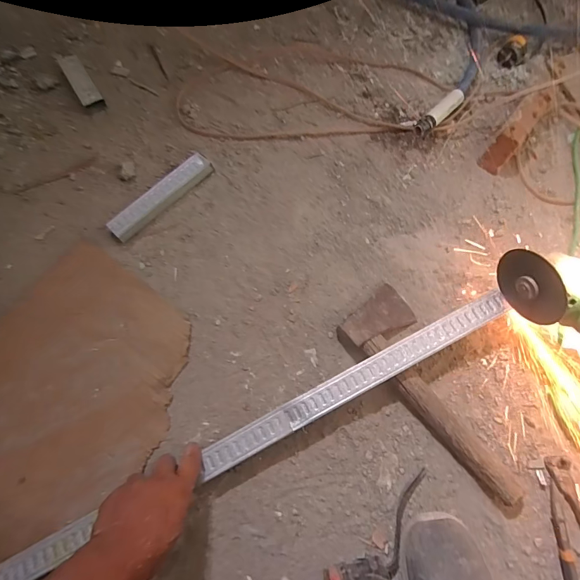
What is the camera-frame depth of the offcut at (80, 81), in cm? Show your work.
Edge pixels: (65, 56), (94, 104)
Actual size across the line of sight ≈ 9.6 cm
Size in the image = √((94 − 65)² + (104 − 56)²) = 56 px
Focal length ≈ 370 px
Distance from the camera = focal length × actual size ÷ size in the image = 370 × 9.6 ÷ 56 = 63.4 cm
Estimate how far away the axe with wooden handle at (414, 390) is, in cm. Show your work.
Edge pixels: (349, 314), (522, 497)
Actual size across the line of sight ≈ 34.6 cm
Size in the image = √((522 − 349)² + (497 − 314)²) = 252 px
Distance from the camera = focal length × actual size ÷ size in the image = 370 × 34.6 ÷ 252 = 50.8 cm
